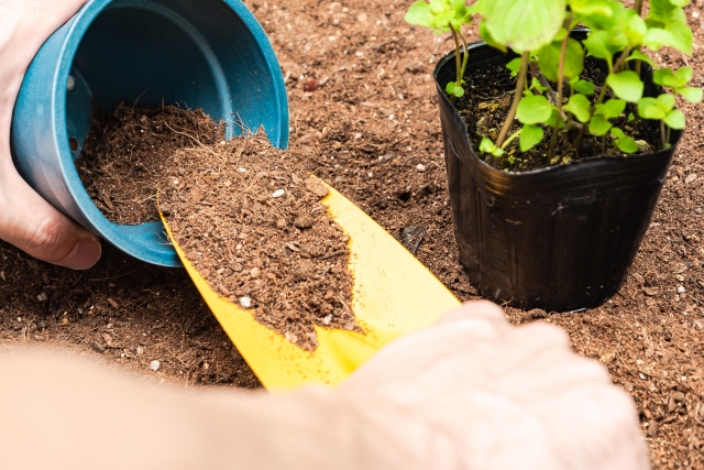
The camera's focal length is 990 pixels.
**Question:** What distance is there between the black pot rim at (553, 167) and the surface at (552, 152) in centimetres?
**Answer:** Close to 2.8 centimetres.

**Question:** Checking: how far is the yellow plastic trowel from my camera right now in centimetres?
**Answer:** Approximately 40.9 centimetres.

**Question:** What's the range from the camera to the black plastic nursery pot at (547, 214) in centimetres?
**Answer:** Estimated at 38.8 centimetres.

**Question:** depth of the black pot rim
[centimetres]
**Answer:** The black pot rim sits about 37.1 centimetres away.

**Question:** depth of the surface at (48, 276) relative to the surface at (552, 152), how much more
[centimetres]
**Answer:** Just about 7.2 centimetres.

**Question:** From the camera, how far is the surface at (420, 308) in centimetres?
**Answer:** Around 40.4 centimetres.

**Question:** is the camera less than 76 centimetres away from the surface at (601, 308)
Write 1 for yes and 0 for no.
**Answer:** 1

